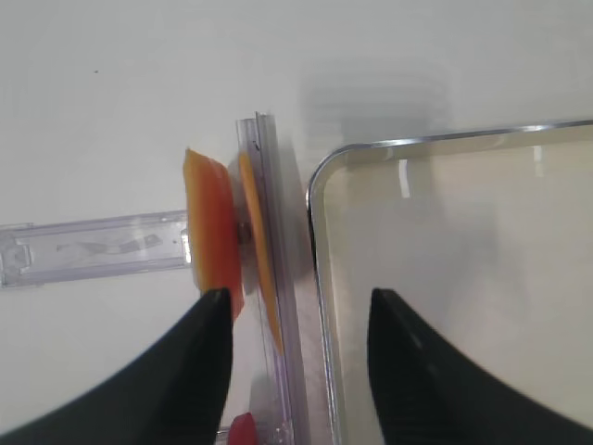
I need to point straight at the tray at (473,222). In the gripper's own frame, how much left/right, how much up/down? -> right 107 mm; down 42 mm
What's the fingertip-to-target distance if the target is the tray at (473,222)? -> roughly 188 mm
